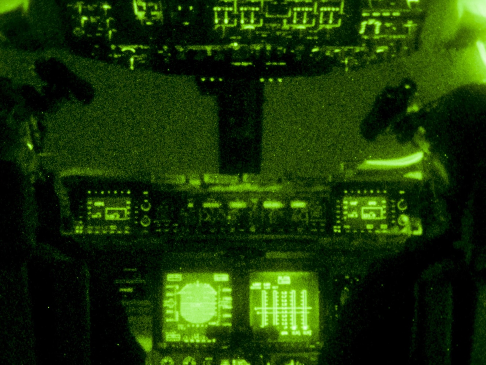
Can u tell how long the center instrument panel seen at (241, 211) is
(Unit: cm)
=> 77 centimetres
